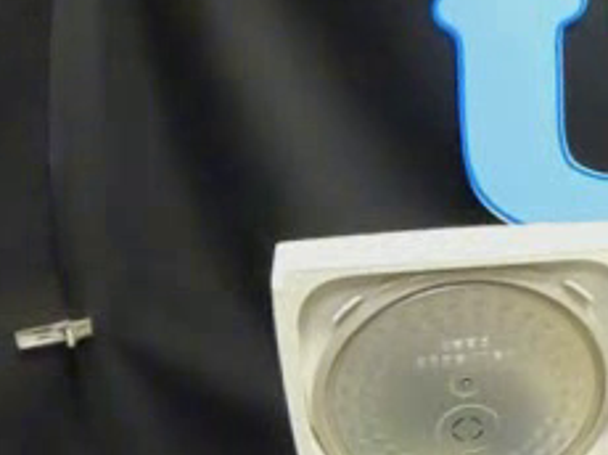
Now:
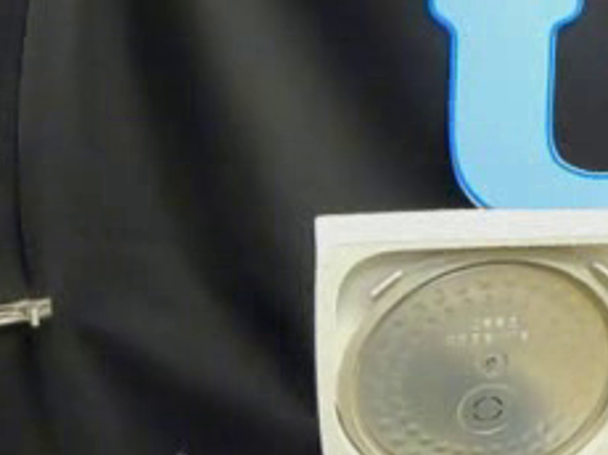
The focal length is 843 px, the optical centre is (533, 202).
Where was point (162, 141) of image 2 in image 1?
[188, 160]
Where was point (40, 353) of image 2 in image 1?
[83, 371]
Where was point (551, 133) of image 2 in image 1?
[564, 136]
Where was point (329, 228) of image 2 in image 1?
[287, 255]
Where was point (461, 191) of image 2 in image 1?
[476, 200]
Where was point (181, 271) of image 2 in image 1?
[214, 286]
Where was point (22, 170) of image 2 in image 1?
[57, 195]
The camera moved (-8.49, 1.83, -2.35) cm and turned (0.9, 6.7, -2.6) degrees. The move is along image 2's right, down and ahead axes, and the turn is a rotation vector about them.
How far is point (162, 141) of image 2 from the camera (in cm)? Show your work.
Match in image 1: (188, 160)
Lens distortion: too large to triangulate
Estimated depth ~ 93.5 cm
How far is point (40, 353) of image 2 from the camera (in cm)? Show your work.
Match in image 1: (83, 371)
Lens distortion: too large to triangulate
Estimated depth ~ 91.3 cm
